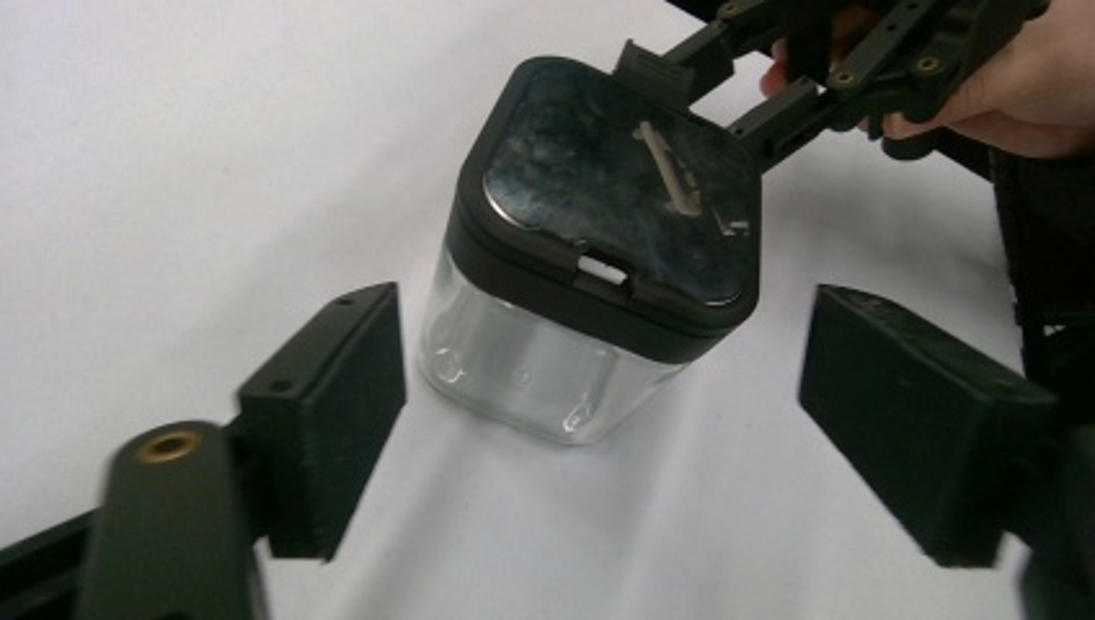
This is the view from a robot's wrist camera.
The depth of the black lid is 124 mm.
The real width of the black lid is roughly 71 mm.
